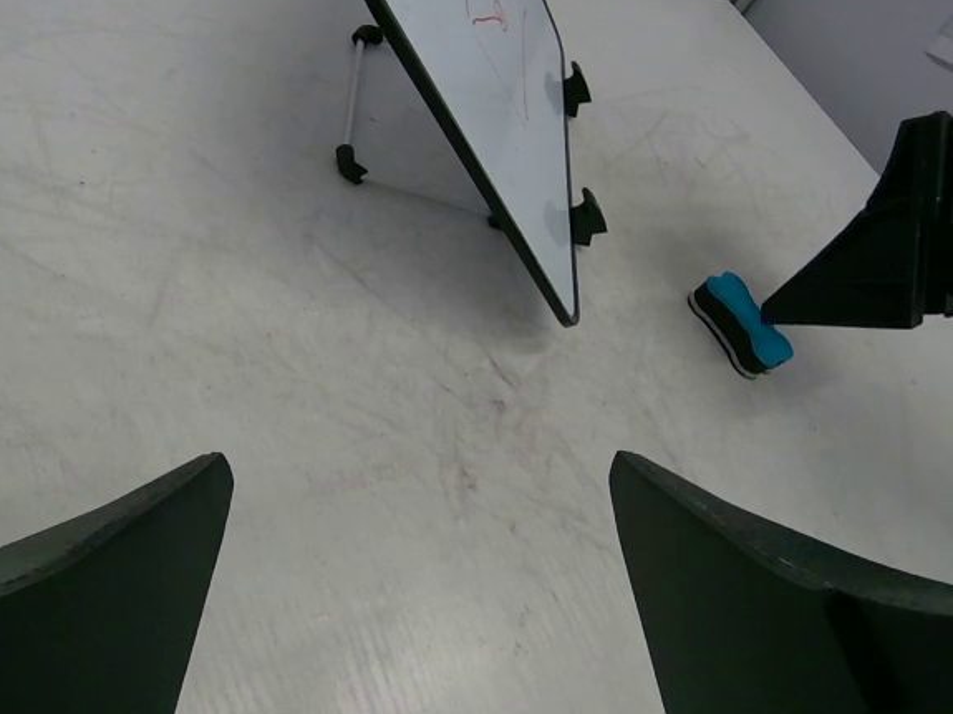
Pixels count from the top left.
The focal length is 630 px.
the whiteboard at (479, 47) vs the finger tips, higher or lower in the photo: Higher.
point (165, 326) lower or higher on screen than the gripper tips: Higher.
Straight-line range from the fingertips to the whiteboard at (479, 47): 9.4 in.
